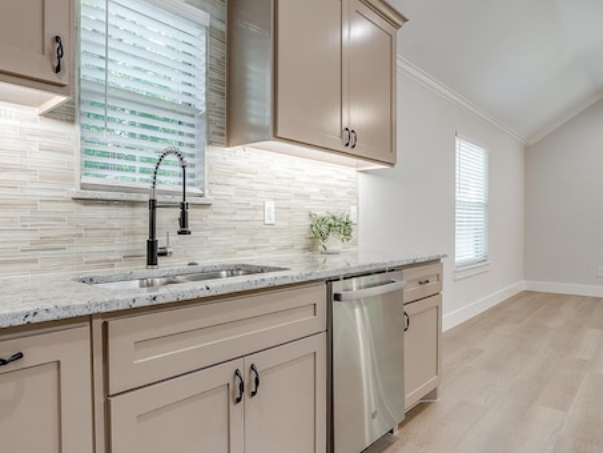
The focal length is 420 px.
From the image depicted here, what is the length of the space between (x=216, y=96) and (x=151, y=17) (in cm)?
43

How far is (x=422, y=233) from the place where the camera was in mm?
3876

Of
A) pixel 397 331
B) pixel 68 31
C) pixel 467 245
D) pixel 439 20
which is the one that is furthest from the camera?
pixel 467 245

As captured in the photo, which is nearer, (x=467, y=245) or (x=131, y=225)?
(x=131, y=225)

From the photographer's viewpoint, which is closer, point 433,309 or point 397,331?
point 397,331

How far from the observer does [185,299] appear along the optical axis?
1.15 meters

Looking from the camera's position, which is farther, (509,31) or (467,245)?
(467,245)

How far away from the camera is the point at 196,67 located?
2.02m

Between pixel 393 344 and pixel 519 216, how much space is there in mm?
5628

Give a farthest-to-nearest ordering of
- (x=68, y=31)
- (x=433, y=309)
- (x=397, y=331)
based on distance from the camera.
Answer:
(x=433, y=309)
(x=397, y=331)
(x=68, y=31)

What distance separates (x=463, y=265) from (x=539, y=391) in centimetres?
196

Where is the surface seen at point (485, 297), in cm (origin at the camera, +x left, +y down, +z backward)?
(-232, 91, -530)

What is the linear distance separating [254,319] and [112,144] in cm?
95

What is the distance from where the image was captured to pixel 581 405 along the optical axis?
8.56 ft

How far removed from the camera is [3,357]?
2.76 feet

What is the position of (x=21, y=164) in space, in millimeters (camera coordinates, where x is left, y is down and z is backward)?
(973, -214, -1423)

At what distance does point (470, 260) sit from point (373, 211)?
228 centimetres

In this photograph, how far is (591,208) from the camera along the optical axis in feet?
20.7

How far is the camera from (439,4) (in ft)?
9.87

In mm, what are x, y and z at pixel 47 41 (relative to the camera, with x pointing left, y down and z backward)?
(743, -537, -1208)

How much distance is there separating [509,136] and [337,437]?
18.8 ft

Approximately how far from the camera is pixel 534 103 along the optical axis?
5.48 m

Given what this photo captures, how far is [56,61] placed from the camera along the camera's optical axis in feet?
4.03
